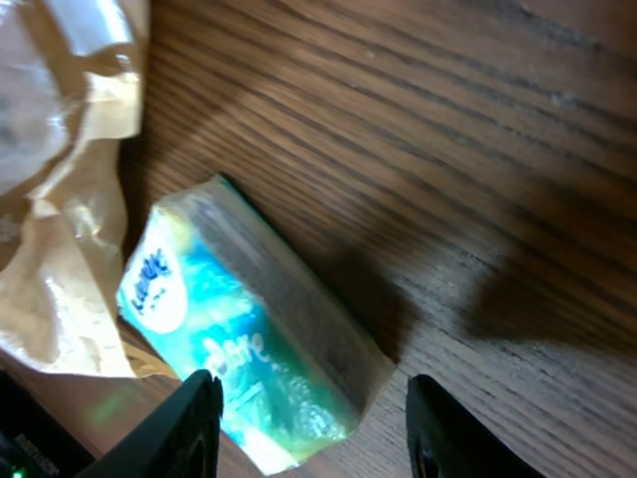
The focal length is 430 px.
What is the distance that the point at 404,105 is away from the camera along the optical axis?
0.288ft

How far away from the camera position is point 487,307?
0.096m

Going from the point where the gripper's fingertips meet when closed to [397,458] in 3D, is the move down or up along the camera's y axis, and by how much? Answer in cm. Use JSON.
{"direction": "down", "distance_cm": 3.5}

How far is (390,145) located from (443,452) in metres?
0.060

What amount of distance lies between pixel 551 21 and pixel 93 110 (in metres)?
0.078

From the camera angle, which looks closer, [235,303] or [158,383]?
[235,303]

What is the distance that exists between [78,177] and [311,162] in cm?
6.3

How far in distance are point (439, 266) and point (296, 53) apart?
0.058 m

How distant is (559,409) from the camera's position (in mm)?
97

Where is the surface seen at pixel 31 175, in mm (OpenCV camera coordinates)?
(-58, -13, 88)

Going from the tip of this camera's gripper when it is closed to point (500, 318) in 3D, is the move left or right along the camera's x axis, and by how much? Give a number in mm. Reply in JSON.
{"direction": "right", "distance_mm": 40}

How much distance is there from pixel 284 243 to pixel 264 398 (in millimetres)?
41

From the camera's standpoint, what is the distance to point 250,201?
12.2cm

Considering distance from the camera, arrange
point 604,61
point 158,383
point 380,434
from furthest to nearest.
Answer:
point 158,383
point 380,434
point 604,61

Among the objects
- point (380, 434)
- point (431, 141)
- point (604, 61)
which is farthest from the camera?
point (380, 434)

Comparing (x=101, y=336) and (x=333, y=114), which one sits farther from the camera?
(x=101, y=336)

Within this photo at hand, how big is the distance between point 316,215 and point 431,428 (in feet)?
0.190

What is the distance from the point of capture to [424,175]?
9.2cm

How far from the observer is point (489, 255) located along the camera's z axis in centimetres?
9.1

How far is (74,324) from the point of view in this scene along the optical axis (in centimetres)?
13.9

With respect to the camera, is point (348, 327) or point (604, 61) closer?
point (604, 61)

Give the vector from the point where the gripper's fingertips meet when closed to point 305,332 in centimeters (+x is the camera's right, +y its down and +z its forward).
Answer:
(-0.4, -1.2, 0.9)

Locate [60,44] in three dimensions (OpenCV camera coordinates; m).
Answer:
(-0.041, -0.031, 0.069)

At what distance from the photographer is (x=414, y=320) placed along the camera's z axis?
109mm

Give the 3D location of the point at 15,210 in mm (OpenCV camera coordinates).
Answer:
(-72, -7, 102)

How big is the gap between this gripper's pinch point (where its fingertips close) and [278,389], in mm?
16

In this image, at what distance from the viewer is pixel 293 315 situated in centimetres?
10.5
